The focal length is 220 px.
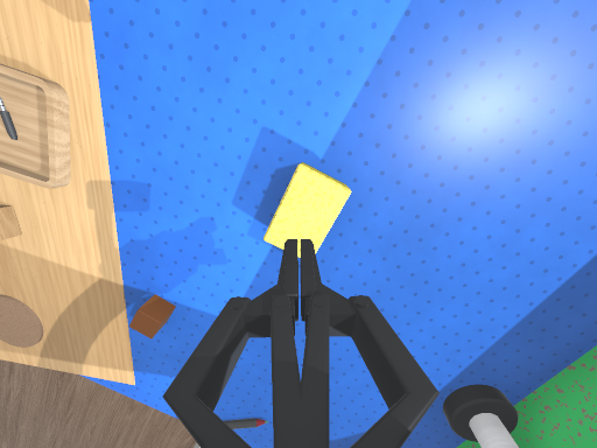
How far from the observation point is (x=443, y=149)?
9.08 inches

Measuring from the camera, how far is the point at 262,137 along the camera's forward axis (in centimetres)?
24.1

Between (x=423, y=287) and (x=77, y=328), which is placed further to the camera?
(x=77, y=328)

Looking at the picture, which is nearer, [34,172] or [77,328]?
[34,172]

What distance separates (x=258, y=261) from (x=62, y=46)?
304mm

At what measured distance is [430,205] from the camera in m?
0.25

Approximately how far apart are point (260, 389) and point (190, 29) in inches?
18.87

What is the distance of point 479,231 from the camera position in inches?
9.99

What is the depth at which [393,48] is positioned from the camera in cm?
20.7

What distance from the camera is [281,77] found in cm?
22.2

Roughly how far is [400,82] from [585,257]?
0.29 m

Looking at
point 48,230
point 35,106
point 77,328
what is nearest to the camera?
point 35,106

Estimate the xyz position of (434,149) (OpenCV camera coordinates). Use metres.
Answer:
(0.141, -0.077, 0.231)

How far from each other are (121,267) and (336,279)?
0.29 metres

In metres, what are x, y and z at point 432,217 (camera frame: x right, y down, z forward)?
(0.152, -0.007, 0.253)

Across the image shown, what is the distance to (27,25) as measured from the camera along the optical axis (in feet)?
0.73

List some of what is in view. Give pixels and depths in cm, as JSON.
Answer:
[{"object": "plug", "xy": [7, 121], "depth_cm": 24.7}, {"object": "coaster", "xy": [19, 323], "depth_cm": 35.0}, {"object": "cube", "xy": [152, 316], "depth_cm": 29.0}, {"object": "marker", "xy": [245, 422], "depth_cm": 37.7}, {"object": "sponge", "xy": [307, 208], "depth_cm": 22.1}, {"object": "tray", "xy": [33, 130], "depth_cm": 25.3}]

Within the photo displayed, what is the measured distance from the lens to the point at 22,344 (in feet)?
1.20
